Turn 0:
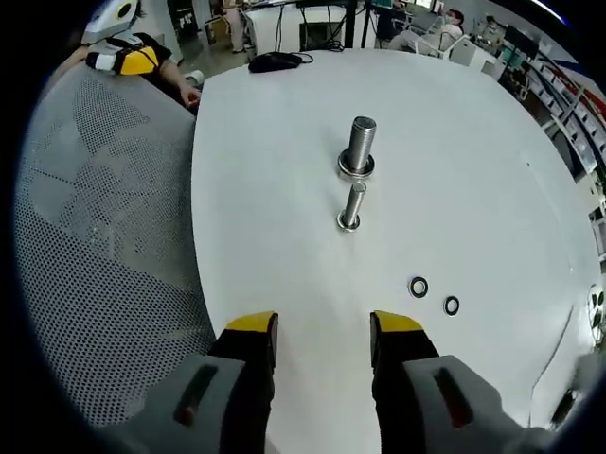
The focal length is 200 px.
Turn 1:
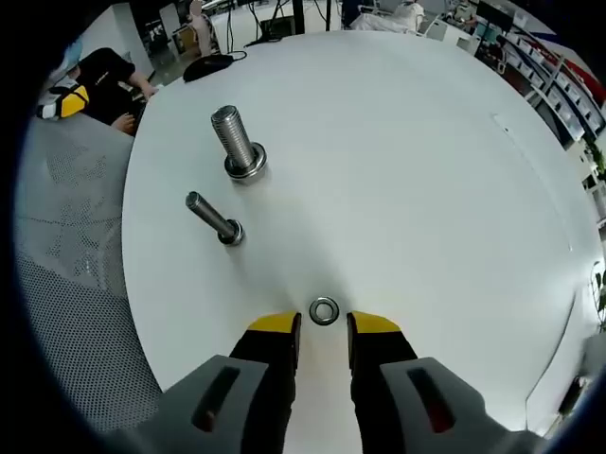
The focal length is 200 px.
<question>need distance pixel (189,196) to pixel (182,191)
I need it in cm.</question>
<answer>10.3 cm.</answer>
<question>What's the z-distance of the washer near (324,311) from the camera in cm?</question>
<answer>12.5 cm.</answer>
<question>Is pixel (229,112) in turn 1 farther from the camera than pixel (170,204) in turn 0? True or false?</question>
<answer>False.</answer>
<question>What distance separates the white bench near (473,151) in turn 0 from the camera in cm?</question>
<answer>22.1 cm.</answer>
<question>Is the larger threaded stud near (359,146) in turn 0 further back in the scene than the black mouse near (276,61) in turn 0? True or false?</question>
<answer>False.</answer>
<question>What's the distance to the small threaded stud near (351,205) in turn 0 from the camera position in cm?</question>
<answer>14.1 cm.</answer>
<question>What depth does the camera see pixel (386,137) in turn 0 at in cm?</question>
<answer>22.4 cm.</answer>
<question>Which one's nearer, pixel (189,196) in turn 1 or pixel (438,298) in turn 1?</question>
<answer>Pixel (189,196) in turn 1.</answer>
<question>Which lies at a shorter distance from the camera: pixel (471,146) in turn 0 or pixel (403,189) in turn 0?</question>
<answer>Pixel (403,189) in turn 0.</answer>
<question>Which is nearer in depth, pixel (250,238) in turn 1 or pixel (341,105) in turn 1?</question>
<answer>Pixel (250,238) in turn 1.</answer>
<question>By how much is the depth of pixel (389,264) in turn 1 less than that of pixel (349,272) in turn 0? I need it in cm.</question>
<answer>2.8 cm.</answer>
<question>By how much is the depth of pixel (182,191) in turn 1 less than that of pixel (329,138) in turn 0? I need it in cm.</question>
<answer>5.7 cm.</answer>
